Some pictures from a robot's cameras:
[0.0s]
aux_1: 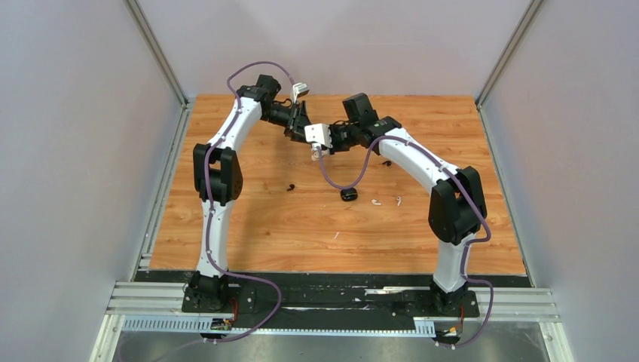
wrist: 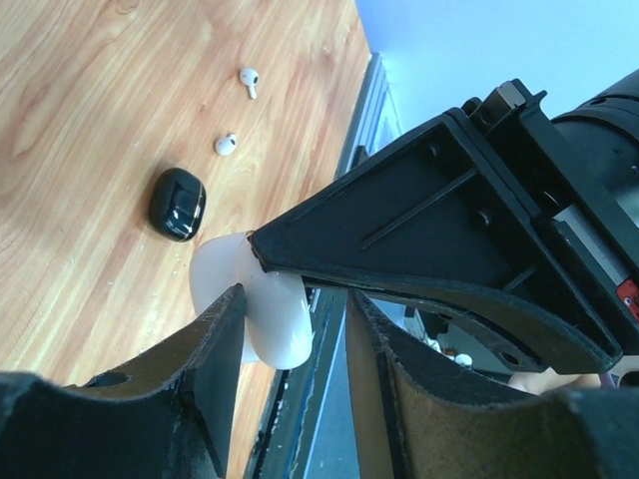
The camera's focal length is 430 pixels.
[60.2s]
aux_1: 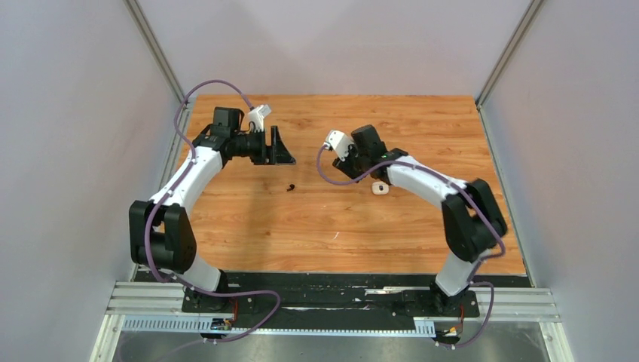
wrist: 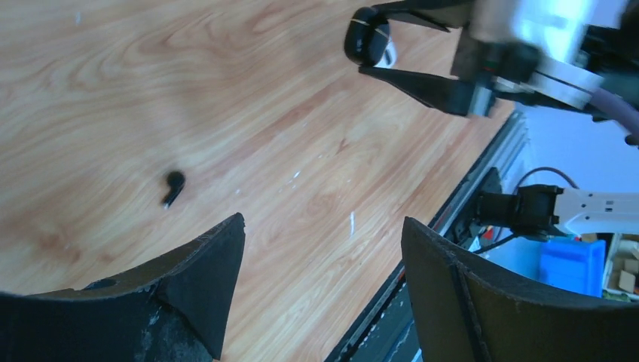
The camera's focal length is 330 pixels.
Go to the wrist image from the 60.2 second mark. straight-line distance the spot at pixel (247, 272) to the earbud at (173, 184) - 4.4 in
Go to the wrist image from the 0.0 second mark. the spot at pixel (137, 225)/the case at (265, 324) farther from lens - The spot at pixel (137, 225)
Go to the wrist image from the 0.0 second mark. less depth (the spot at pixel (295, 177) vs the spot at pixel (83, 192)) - The spot at pixel (83, 192)
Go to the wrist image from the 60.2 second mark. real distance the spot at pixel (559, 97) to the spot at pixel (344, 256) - 10.9 in
